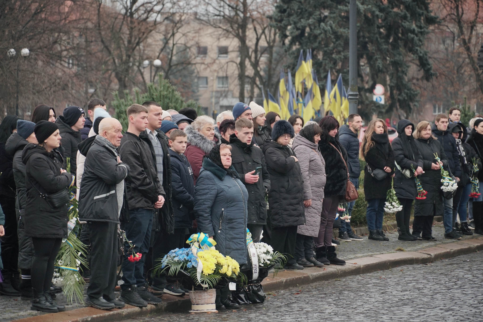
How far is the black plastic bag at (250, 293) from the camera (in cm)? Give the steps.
Endpoints: (231, 297), (265, 294)
Real size ≈ 37.4 cm
Size in pixels = √((265 - 231)² + (297 - 294)²) = 34 px
Focal length ≈ 1260 px
Distance = focal length × real size / size in pixels = 1260 × 37.4 / 34 = 1386.0 cm
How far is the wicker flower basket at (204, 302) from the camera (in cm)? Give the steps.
Endpoints: (188, 295), (215, 295)
Real size ≈ 28.0 cm
Size in pixels = 215 - 188 = 27 px
Distance = focal length × real size / size in pixels = 1260 × 28.0 / 27 = 1306.7 cm
